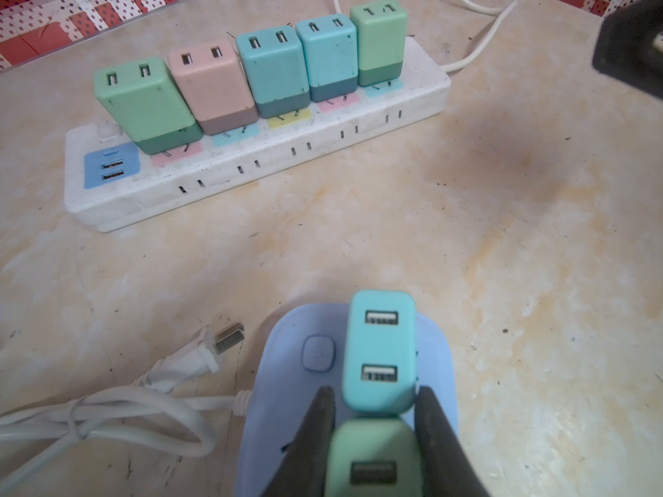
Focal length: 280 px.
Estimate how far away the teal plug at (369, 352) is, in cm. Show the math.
Real size ≈ 2.5 cm
Edges: (344, 351), (415, 354)
Size in pixels = √((415 - 344)² + (354 - 351)²) = 71 px
Depth = focal length · real size / size in pixels = 280 · 2.5 / 71 = 9.9 cm
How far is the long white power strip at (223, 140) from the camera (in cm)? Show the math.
Real size ≈ 29.7 cm
Edges: (64, 188), (446, 73)
Size in pixels = √((446 - 64)² + (188 - 73)²) = 399 px
Depth = focal length · real size / size in pixels = 280 · 29.7 / 399 = 20.8 cm
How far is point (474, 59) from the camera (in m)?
0.313
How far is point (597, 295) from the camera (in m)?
0.190
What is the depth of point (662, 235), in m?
0.213
